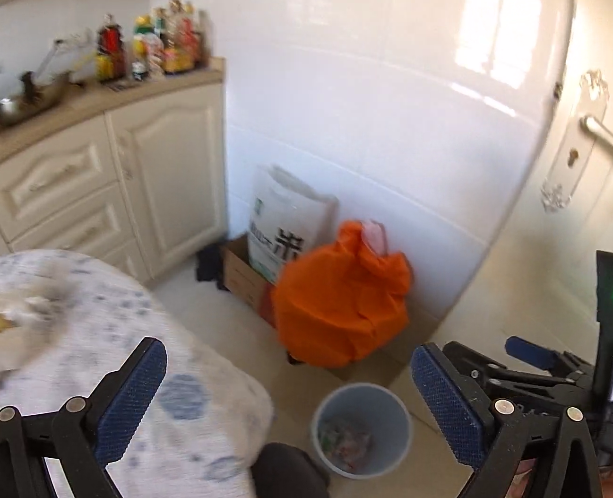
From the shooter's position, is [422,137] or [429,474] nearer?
[422,137]

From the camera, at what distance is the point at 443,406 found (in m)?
0.08

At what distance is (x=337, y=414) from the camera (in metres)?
0.75

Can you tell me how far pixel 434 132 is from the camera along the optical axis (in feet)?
1.80

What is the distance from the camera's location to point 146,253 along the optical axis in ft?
3.07

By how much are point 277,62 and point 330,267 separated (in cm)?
56.8

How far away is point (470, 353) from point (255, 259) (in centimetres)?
82.7

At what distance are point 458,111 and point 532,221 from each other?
0.859 feet

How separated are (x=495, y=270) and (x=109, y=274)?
1.971ft

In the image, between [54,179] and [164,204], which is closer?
[54,179]

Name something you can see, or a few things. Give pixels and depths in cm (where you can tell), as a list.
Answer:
- pale blue waste bin (361, 429): 73.9 cm
- white sack (287, 226): 81.2 cm
- stuffed orange bag (341, 301): 71.8 cm
- pan (27, 105)
- round table (173, 424): 17.1 cm
- cardboard box (244, 275): 98.6 cm

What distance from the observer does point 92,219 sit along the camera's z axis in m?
0.70

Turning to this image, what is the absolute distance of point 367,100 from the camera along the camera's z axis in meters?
0.60

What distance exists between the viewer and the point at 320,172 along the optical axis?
79.7 cm

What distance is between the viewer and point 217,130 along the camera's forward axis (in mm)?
931

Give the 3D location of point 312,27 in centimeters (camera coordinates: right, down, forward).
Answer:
(2.4, -54.0, 57.0)

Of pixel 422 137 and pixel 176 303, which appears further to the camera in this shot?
pixel 176 303

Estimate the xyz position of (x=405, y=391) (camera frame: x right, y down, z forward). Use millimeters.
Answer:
(313, 436, 800)
